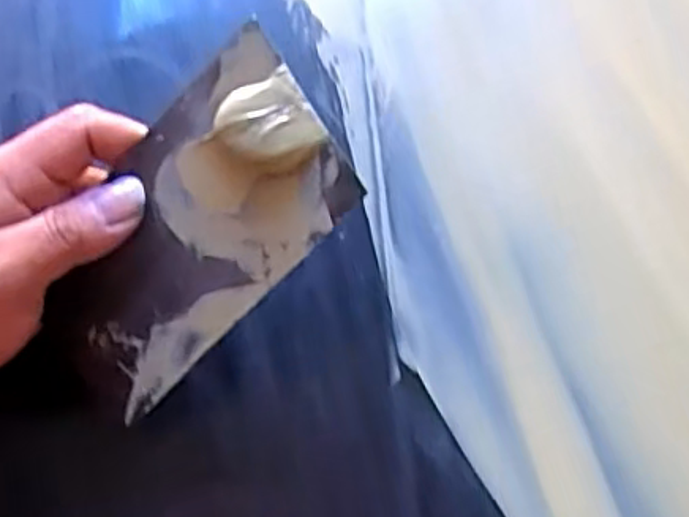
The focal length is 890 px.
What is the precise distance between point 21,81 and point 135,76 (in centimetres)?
5.3

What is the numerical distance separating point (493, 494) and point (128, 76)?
0.850ft

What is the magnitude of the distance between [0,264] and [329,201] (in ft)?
0.372

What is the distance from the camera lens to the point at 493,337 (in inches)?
14.22

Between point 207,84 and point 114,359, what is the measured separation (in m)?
0.109

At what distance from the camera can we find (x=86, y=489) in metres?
0.372

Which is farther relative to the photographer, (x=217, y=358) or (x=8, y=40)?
(x=8, y=40)

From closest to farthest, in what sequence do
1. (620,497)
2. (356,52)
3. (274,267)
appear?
(274,267)
(620,497)
(356,52)

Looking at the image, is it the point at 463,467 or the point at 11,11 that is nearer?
the point at 463,467

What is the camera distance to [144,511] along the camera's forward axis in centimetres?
36.4

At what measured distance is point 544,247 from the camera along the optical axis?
0.376 meters

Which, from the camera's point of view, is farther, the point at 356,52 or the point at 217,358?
the point at 356,52

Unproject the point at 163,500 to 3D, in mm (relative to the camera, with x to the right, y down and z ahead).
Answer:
(-74, 99, 364)

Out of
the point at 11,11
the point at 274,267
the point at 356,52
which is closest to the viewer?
the point at 274,267

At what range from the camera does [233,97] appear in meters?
0.310

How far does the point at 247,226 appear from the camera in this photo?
1.034ft

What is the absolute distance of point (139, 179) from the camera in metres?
0.328

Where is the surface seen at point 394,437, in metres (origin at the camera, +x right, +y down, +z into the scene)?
(0.019, 0.069, 0.343)

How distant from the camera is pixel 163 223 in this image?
1.082 feet

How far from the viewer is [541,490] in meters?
0.341

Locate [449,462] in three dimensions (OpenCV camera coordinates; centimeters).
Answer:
(4.0, 7.8, 34.0)

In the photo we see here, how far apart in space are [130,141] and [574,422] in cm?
20.6

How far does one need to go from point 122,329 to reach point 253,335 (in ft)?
0.178
